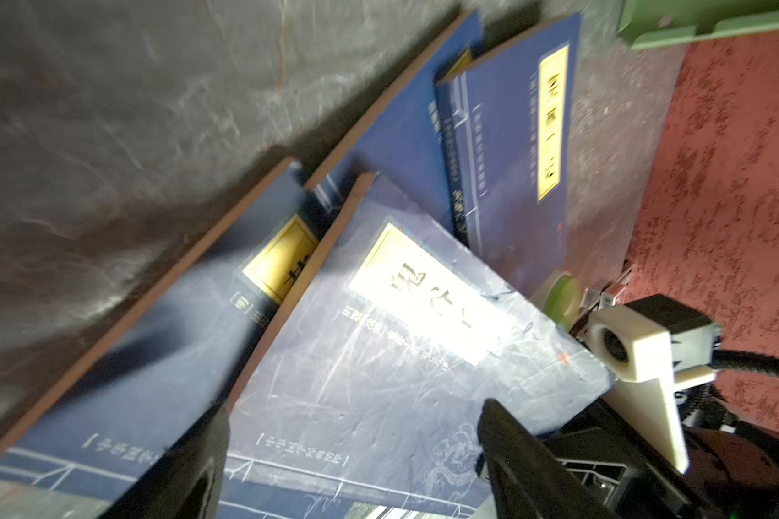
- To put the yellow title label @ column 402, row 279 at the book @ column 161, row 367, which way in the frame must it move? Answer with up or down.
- Down
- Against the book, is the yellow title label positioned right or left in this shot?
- Right
